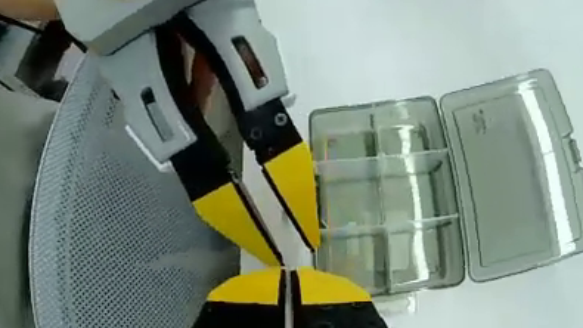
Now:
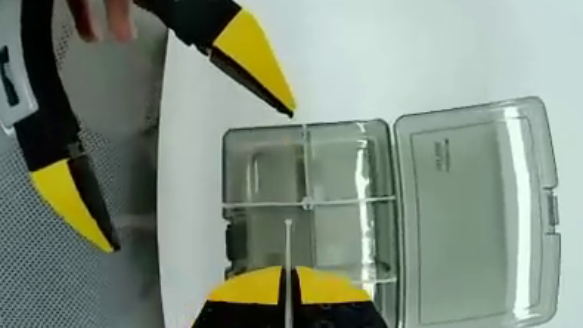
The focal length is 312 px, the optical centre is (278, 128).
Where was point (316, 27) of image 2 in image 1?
[369, 46]
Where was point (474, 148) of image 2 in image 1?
[502, 114]
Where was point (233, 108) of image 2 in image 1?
[308, 109]
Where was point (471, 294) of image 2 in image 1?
[521, 233]
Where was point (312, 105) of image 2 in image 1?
[372, 103]
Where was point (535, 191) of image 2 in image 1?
[556, 141]
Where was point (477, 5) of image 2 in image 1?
[493, 20]
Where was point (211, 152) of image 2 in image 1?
hidden
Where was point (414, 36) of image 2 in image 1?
[446, 48]
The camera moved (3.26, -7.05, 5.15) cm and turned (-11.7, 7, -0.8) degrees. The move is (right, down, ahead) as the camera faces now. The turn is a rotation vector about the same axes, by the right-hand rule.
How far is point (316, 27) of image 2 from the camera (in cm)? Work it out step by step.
In image 1: (369, 46)
Lens distortion: too large to triangulate
Estimated depth ≈ 28.2 cm
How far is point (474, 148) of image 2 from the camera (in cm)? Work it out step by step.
In image 1: (502, 114)
Lens distortion: too large to triangulate
Estimated depth ≈ 18.6 cm
